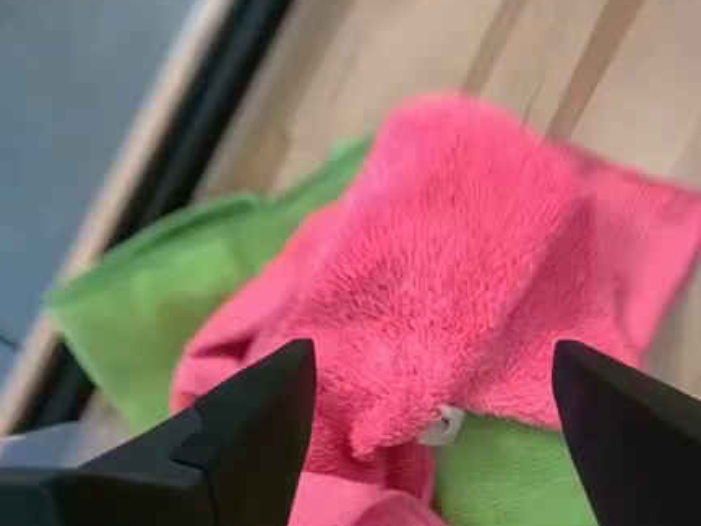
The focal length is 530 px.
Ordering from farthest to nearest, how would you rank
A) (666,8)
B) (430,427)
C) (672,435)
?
(666,8) > (430,427) > (672,435)

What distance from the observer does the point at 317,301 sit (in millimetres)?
175

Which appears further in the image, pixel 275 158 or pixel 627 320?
pixel 275 158

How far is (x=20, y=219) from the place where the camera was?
1.285 m

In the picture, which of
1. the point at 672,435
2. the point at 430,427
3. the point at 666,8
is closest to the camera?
the point at 672,435

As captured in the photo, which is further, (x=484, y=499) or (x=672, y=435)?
(x=484, y=499)

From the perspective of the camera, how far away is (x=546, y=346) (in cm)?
18.2

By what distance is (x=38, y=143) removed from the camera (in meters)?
1.283

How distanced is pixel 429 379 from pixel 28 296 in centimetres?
134.9

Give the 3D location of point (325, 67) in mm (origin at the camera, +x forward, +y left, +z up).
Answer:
(241, 11, 88)

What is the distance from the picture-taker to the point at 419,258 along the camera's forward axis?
171 millimetres

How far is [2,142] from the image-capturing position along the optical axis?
130.4 cm

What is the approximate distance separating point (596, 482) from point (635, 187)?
6.17 inches

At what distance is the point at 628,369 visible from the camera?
0.087 metres

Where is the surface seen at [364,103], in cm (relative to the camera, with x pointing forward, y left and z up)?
(23.8, -0.7, 7.2)

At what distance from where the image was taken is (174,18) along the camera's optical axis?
1.223 meters

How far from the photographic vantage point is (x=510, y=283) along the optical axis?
0.168 m

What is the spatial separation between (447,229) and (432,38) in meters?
0.107

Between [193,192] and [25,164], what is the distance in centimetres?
125.7

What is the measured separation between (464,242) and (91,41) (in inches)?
53.57

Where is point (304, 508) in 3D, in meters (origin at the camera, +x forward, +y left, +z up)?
(0.164, 0.014, -0.077)

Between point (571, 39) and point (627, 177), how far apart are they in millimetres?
65
